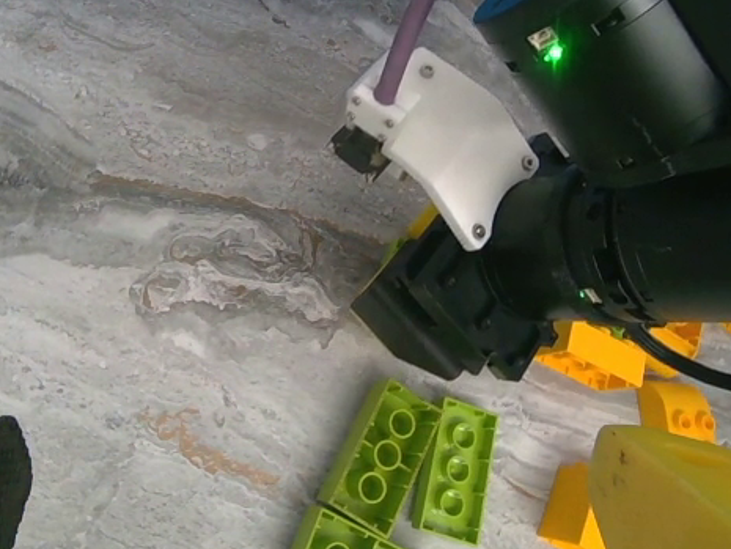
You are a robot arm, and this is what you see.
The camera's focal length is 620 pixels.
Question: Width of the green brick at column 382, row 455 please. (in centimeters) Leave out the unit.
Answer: 3.5

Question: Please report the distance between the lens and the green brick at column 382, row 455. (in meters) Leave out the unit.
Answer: 0.290

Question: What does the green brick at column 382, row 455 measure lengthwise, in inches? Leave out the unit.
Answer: 2.5

